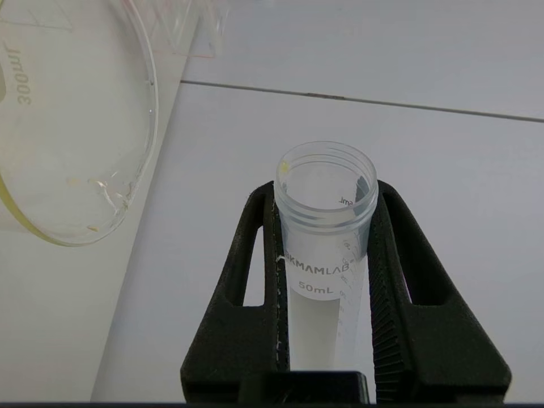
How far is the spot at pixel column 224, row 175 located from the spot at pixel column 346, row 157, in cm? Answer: about 25.3 cm
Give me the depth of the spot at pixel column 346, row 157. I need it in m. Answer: about 0.166 m
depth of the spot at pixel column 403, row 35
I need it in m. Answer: about 0.450 m
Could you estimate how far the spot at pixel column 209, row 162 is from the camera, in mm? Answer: about 410 mm
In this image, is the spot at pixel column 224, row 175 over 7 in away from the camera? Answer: yes
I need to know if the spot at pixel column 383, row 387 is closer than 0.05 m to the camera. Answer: no
